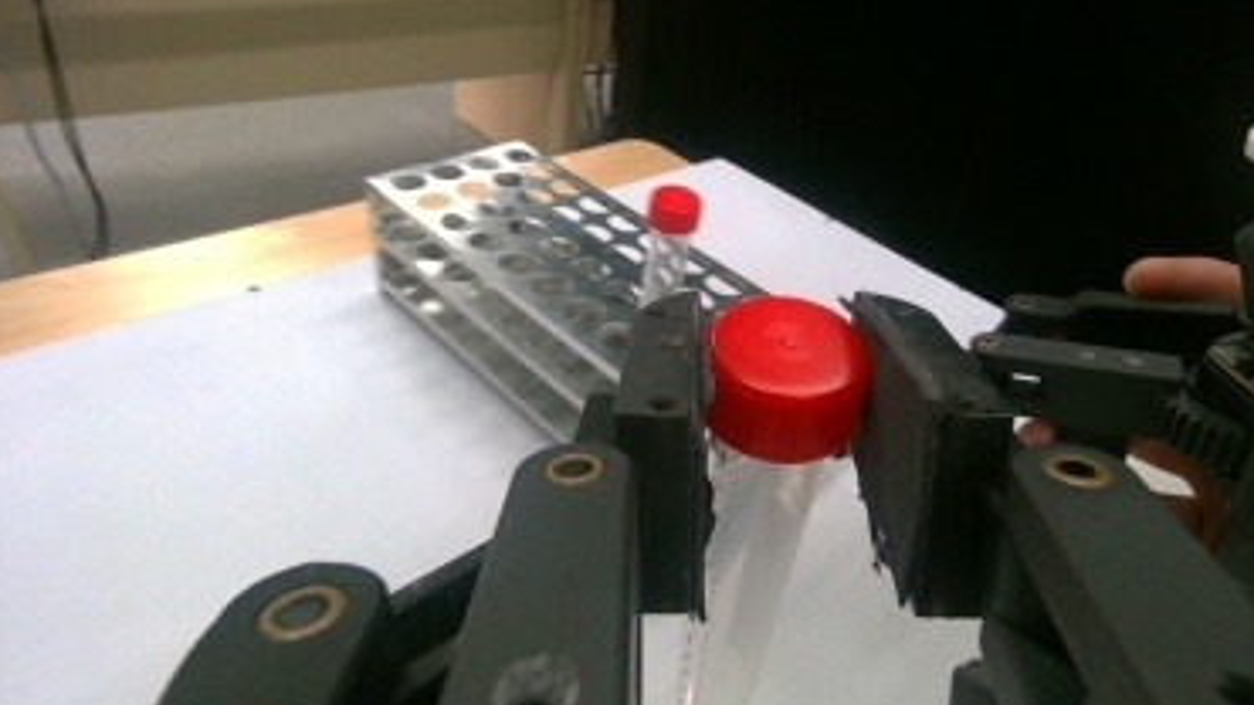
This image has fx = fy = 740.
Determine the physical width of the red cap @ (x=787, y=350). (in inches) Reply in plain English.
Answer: The true width of the red cap @ (x=787, y=350) is 0.8in.
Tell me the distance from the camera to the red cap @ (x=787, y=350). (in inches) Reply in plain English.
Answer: The distance from the camera to the red cap @ (x=787, y=350) is 3.8in.
